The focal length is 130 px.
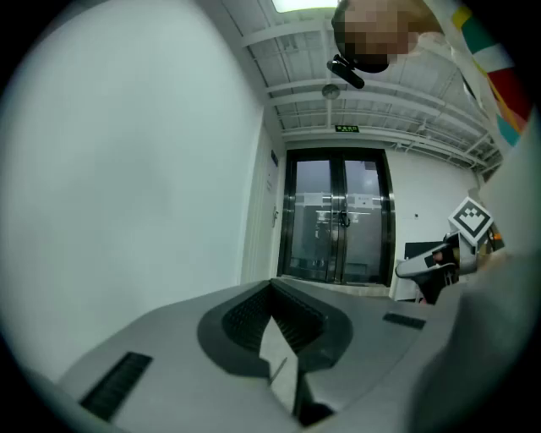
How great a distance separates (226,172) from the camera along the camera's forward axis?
29.25 inches

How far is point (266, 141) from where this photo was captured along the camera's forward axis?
4.353 ft

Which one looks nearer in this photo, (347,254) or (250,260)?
(250,260)

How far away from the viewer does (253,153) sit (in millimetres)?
1024

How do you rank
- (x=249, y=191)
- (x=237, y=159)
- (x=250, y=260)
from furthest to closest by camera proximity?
(x=250, y=260)
(x=249, y=191)
(x=237, y=159)

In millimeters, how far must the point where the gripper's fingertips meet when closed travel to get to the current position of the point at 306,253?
2384

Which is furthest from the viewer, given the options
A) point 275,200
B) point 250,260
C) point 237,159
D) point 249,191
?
point 275,200

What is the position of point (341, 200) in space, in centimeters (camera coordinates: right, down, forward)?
(136.5, -28.0, 226.9)

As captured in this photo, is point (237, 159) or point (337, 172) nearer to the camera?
point (237, 159)

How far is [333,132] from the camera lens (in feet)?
6.076

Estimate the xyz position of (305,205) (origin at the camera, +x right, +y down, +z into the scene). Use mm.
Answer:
(685, -204, 2477)

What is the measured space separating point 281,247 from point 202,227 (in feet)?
6.289

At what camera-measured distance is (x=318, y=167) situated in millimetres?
2551

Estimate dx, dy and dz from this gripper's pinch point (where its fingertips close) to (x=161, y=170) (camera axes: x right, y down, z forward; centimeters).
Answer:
(-41.2, -22.0, 26.3)

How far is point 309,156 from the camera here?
8.348 feet

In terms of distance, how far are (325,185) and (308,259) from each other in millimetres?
1489

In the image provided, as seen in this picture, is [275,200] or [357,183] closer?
[275,200]

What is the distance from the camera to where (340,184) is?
232.2 cm

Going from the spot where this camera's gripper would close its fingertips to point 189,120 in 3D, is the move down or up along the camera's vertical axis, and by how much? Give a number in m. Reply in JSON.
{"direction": "up", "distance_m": 0.474}

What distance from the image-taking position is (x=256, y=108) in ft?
3.096

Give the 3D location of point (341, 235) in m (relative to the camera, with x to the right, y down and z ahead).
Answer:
(1.308, 0.374, 2.166)

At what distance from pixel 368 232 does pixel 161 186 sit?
9.236 ft

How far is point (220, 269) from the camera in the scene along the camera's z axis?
0.773 meters

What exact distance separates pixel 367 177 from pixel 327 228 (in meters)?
1.394

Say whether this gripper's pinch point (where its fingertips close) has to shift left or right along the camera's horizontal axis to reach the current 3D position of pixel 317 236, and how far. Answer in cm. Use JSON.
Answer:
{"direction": "right", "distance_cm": 86.5}

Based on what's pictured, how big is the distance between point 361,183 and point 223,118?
2.648 m

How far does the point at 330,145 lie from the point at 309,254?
215.0 cm
